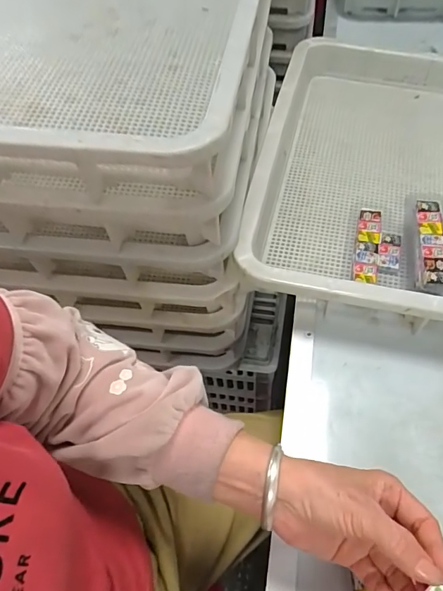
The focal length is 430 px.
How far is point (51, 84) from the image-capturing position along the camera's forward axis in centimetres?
47.5

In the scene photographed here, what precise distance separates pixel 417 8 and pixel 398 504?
100.2 centimetres

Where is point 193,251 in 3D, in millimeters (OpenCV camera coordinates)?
(-24, -39, 441)

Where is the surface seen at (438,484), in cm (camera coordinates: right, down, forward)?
(20.7, 18.1, 36.4)

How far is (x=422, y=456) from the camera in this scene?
0.379 meters

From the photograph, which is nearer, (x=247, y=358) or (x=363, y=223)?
(x=363, y=223)

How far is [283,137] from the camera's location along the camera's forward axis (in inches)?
22.72

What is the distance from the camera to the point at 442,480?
1.199ft

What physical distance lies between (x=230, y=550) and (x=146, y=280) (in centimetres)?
32.3

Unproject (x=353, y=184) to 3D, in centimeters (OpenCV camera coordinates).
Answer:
(18.2, -14.3, 57.2)

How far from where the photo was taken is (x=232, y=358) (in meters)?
0.639

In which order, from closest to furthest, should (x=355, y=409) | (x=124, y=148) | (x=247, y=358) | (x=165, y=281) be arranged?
(x=124, y=148), (x=355, y=409), (x=165, y=281), (x=247, y=358)

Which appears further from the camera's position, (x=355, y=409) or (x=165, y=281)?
(x=165, y=281)

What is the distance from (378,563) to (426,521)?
46 millimetres

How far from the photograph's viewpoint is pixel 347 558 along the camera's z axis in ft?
0.911

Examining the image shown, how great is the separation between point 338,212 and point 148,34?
11.80 inches

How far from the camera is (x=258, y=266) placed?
44.4 centimetres

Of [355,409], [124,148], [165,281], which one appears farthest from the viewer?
[165,281]

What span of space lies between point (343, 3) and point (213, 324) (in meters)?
0.776

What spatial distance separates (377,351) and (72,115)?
15.41 inches

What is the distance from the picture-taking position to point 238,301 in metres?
0.544

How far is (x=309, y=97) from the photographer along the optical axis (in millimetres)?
689
